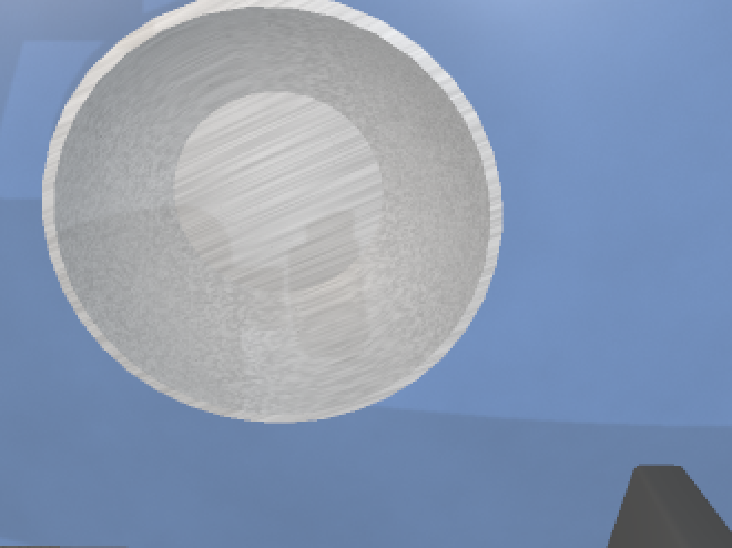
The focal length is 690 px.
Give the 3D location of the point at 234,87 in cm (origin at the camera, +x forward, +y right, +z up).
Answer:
(19.2, -3.6, 5.1)

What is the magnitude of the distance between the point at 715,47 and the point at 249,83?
4.97 inches

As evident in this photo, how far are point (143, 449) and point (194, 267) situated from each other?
0.09 meters

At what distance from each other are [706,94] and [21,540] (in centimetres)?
29.5

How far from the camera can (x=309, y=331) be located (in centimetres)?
22.0

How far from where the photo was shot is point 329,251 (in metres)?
0.22

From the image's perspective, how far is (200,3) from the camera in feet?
0.51

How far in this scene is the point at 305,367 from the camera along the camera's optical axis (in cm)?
21.5

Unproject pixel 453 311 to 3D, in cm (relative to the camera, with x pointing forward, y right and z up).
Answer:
(19.7, 2.4, -1.1)

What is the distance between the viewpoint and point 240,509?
0.886 feet

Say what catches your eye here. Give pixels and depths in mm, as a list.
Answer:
- bowl (271, 207): 210 mm

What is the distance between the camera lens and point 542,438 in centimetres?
26.0

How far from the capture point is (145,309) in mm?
204

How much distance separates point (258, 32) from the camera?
17.2 centimetres
